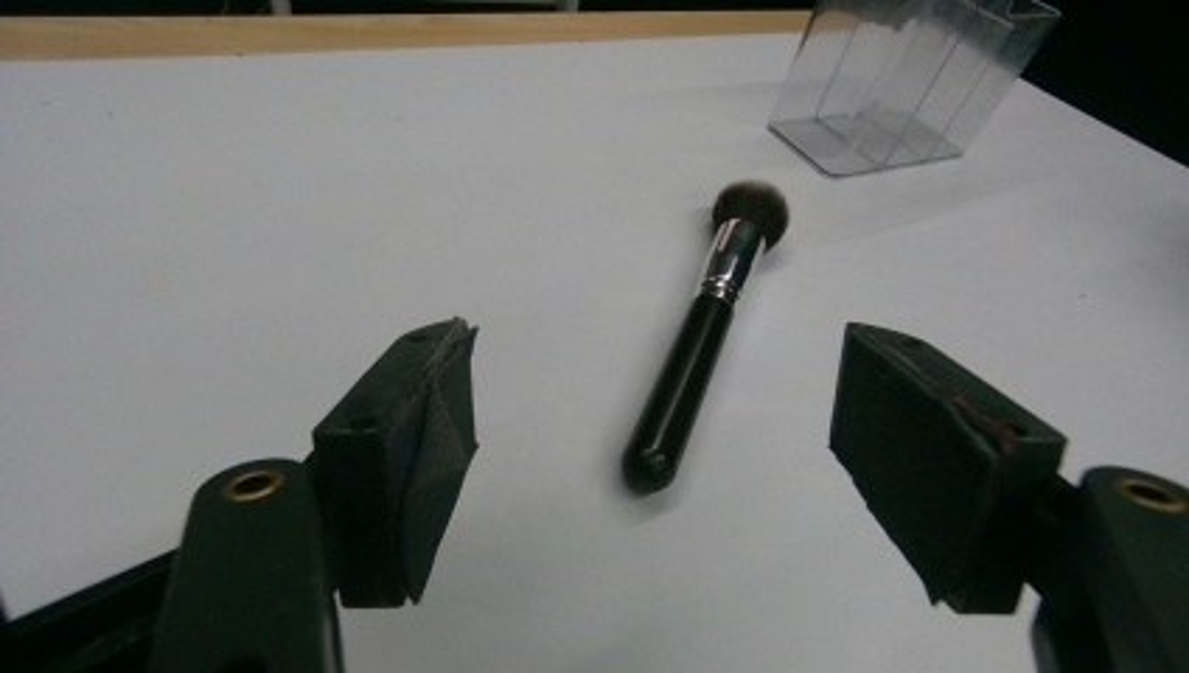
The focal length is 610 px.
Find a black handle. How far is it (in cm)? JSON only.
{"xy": [654, 452], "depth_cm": 17.4}
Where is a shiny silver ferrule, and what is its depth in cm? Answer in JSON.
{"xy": [736, 250], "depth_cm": 24.2}
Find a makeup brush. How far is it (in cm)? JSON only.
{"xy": [750, 217], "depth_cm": 25.6}
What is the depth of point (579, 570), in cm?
16.1
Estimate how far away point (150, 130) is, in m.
0.252
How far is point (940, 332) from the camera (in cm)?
26.1
